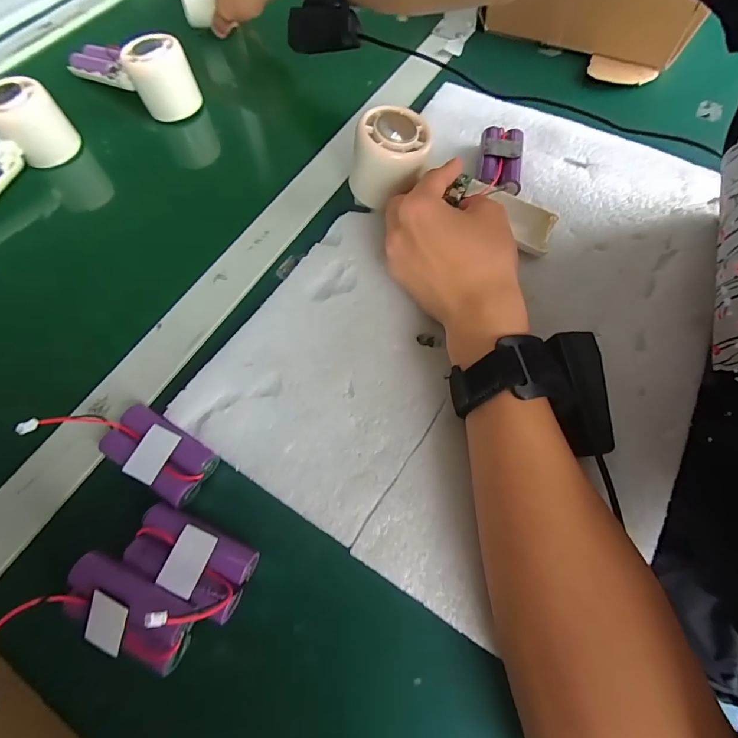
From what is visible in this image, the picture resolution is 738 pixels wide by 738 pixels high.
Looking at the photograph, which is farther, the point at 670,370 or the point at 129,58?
the point at 129,58

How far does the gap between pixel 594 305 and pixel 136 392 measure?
326mm

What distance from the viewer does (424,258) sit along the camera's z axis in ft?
0.777

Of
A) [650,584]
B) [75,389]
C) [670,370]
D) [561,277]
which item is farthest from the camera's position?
[75,389]

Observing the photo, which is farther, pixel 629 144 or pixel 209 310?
pixel 629 144

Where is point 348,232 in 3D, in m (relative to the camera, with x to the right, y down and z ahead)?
(-0.017, -0.110, 0.312)

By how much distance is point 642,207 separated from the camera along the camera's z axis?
31.6 centimetres

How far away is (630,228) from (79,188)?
20.58 inches

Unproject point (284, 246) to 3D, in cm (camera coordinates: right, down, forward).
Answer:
(-7.0, -10.2, 32.3)

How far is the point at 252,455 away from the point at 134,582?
0.083 metres

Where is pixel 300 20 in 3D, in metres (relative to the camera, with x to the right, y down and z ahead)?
(-0.063, -0.322, 0.352)

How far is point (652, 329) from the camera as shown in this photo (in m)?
0.267

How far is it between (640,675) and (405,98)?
1.562 ft

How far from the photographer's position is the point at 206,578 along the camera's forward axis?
212 millimetres

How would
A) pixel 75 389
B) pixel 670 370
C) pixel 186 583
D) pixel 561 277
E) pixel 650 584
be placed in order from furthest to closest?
1. pixel 75 389
2. pixel 561 277
3. pixel 670 370
4. pixel 186 583
5. pixel 650 584

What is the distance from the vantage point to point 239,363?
10.38 inches

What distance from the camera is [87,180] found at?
0.406m

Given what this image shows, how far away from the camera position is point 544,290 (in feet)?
0.956

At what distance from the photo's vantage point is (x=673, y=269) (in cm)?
28.8

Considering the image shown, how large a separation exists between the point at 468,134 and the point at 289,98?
0.281 m

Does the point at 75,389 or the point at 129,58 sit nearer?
the point at 129,58

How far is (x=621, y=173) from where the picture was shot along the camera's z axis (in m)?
0.329

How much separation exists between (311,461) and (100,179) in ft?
1.329
